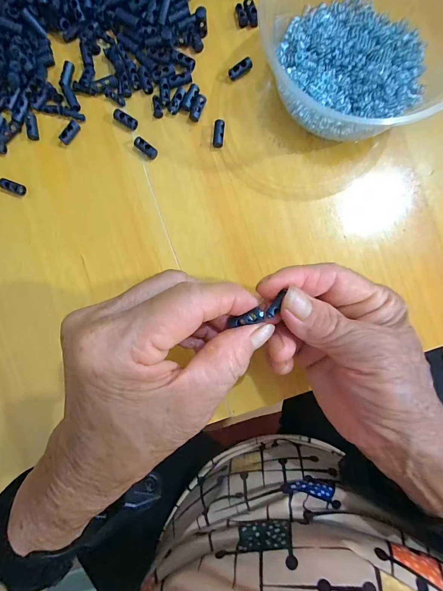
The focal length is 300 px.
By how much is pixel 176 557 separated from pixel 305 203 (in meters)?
0.290

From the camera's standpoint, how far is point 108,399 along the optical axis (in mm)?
116

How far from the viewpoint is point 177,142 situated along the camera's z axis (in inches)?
9.29

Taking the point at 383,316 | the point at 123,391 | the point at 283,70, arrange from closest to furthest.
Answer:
the point at 123,391 → the point at 383,316 → the point at 283,70

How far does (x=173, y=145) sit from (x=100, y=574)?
0.409 metres

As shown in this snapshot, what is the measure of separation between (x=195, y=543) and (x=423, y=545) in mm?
165

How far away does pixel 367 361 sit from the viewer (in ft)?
0.483

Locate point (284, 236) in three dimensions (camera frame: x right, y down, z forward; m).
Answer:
(0.049, -0.045, 0.233)

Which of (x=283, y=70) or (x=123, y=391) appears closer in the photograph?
(x=123, y=391)

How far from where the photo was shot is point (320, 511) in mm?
227

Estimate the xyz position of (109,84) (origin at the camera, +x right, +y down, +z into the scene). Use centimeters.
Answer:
(-8.8, -16.5, 23.5)

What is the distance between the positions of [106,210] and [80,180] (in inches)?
1.29

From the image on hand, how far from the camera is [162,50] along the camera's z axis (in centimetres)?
23.2

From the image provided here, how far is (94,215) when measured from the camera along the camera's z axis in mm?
235

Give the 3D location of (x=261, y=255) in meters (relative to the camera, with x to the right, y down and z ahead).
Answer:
(0.031, -0.031, 0.233)

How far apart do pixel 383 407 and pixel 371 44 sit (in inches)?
9.62

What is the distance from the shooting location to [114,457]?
126 millimetres

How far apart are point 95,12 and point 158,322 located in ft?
0.857

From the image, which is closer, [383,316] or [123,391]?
[123,391]

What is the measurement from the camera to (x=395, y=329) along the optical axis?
0.160 metres

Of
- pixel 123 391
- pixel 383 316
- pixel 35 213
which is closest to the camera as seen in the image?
pixel 123 391

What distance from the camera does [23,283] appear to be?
232 mm
